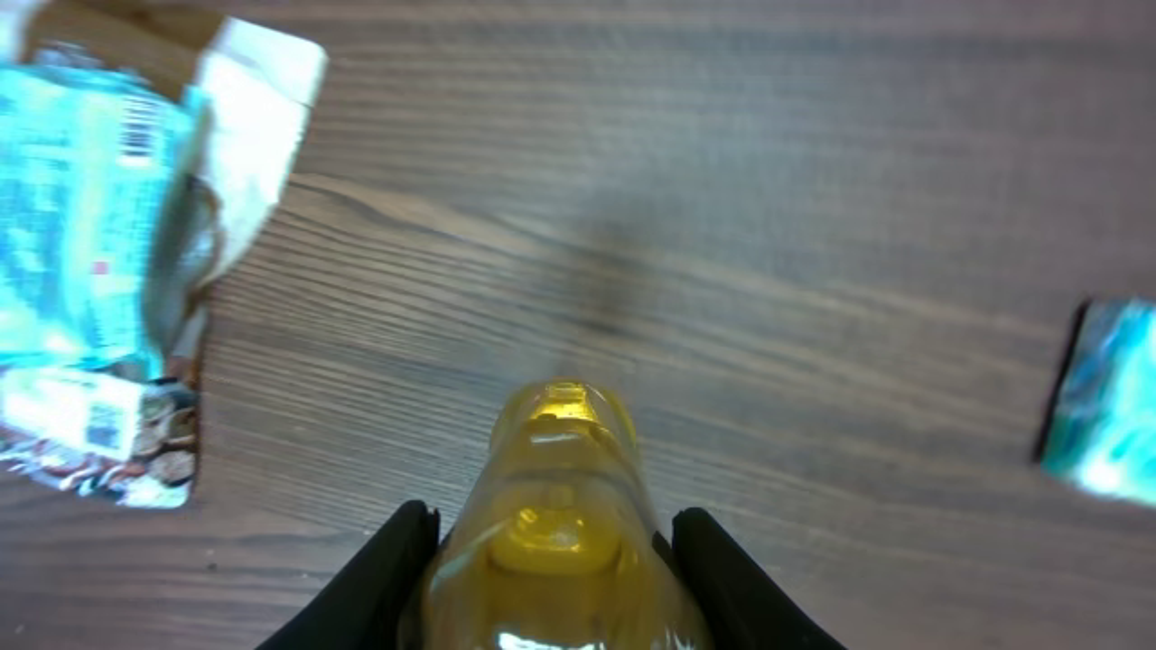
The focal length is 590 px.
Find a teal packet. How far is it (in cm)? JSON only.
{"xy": [98, 138], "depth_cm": 22.8}
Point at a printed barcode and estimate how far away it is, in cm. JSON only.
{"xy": [138, 134], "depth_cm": 23.3}
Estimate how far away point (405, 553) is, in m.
0.076
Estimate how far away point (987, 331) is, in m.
0.250
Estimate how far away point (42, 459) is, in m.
0.253
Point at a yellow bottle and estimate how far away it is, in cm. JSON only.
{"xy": [548, 578], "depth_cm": 8.1}
